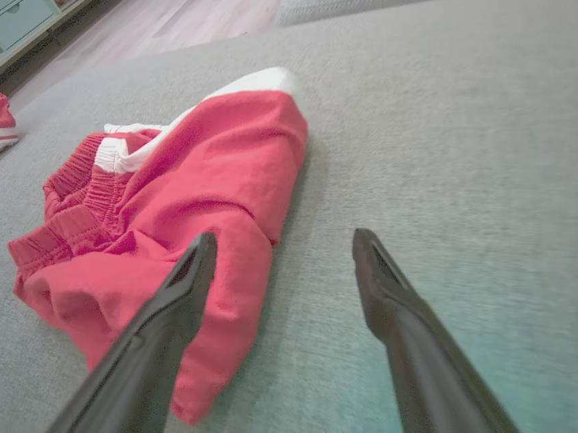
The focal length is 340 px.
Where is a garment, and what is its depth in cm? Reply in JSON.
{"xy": [105, 262], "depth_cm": 14.7}
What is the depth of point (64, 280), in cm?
14.3
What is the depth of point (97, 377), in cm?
6.3
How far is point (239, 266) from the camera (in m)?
0.143
